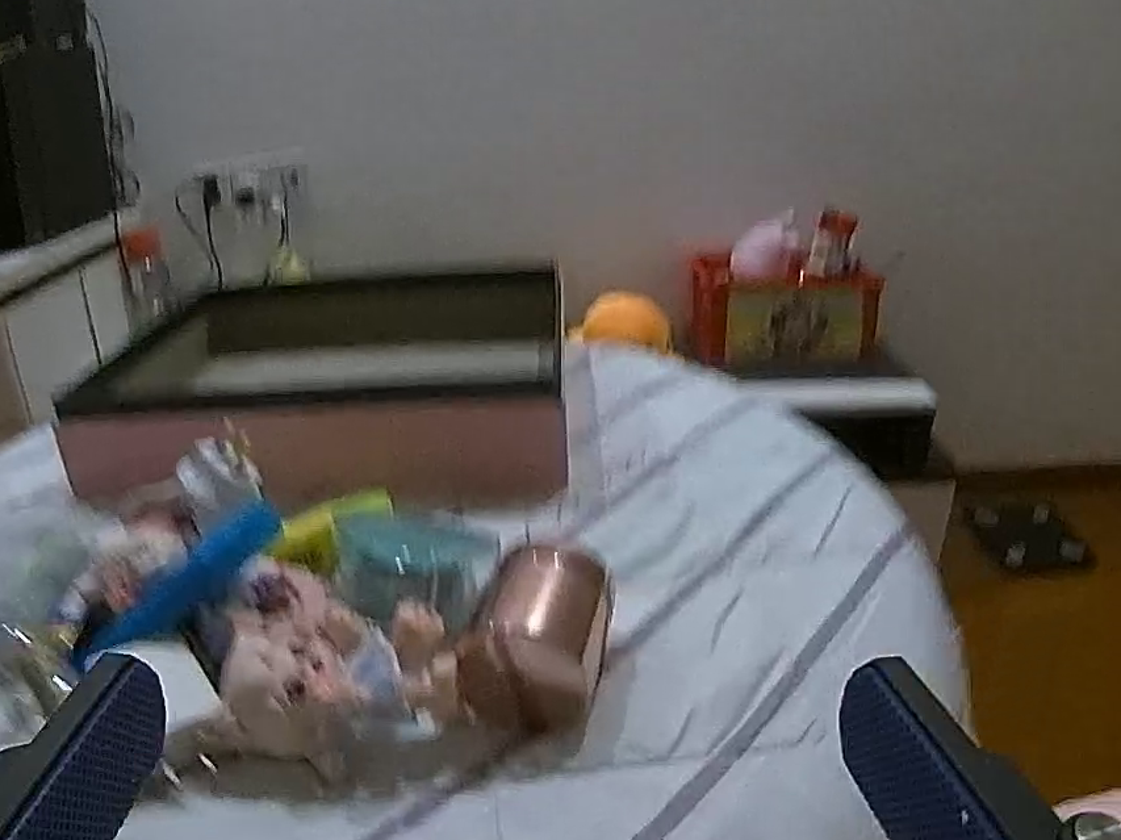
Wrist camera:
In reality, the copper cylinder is 4.4 centimetres wide.
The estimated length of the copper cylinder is 6.3 centimetres.
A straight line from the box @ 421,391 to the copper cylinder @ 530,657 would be 17.1 centimetres long.
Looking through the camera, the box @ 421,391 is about 38.1 centimetres away.
